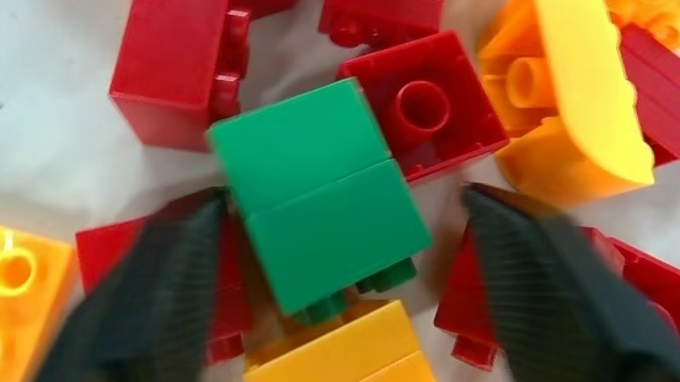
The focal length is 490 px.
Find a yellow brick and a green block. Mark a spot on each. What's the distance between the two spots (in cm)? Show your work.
Yellow brick: pixel (312, 371), depth ≈ 9.1 cm
Green block: pixel (283, 150), depth ≈ 9.3 cm
Offset across the image ≈ 4.2 cm
Depth offset = 9.3 - 9.1 = 0.2 cm
Total distance = √(offset across the image² + depth offset²) = √(4.2² + 0.2²) = 4.2 cm
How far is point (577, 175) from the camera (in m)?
0.100
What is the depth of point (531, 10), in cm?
10.5
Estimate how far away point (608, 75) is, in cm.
9.9
